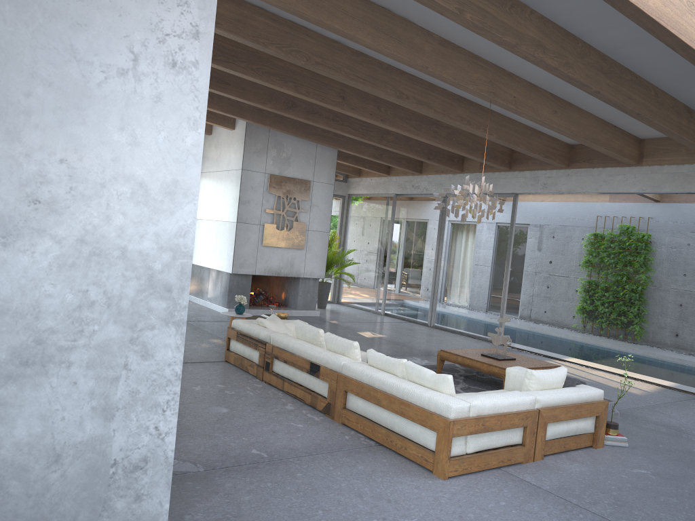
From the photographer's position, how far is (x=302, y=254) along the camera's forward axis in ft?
38.9

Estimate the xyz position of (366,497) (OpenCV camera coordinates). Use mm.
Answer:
(117, 1486, 3771)

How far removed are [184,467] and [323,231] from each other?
8383 millimetres

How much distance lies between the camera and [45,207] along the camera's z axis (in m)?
1.80

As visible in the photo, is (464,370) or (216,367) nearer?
(216,367)

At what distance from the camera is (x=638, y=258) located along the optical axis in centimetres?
1289

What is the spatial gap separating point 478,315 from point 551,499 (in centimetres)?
742

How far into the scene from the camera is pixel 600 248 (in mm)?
13719

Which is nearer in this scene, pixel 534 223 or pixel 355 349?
pixel 355 349

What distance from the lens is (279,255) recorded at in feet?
37.9

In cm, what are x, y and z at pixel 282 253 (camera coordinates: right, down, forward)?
(-126, -14, 1159)

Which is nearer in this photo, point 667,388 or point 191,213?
point 191,213

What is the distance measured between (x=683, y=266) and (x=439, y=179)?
5.34 m

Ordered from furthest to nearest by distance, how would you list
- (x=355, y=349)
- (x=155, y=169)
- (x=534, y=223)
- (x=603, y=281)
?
(x=534, y=223), (x=603, y=281), (x=355, y=349), (x=155, y=169)

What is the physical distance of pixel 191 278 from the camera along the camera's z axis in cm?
1266

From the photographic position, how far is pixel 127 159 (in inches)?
75.7

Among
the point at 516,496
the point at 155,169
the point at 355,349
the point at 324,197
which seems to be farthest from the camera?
the point at 324,197

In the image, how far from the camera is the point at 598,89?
6.14 metres

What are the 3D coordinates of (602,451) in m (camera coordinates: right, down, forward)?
(2.21, 1.65, 5.21)

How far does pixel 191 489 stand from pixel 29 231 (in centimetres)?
236

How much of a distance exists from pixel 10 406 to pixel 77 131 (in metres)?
0.85

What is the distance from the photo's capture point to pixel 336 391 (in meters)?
5.29

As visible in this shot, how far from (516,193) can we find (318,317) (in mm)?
4450
